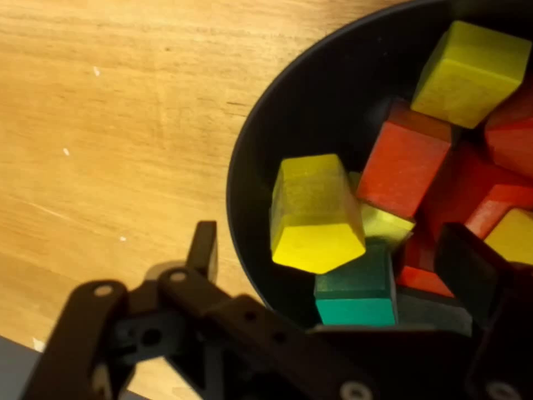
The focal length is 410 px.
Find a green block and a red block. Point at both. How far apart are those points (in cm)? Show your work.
Green block: pixel (356, 289), depth ≈ 17.3 cm
Red block: pixel (412, 145), depth ≈ 16.1 cm
Gap across the image ≈ 6.3 cm
Depth gap = 17.3 − 16.1 = 1.2 cm
Straight-line distance = √(gap across the image² + depth gap²) = √(6.3² + 1.2²) = 6.4 cm
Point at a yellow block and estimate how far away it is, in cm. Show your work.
Pixel: (476, 64)
Edges: (456, 123), (487, 28)
Span in the image = √((487 − 456)² + (123 − 28)²) = 100 px
True span ≈ 3.5 cm
Depth = focal length × true span ÷ span in the image = 410 × 3.5 ÷ 100 = 14.3 cm
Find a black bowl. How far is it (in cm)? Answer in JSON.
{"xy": [316, 115], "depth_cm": 18.7}
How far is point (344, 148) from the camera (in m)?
0.206
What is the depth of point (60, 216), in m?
0.333
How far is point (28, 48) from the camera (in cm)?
25.8
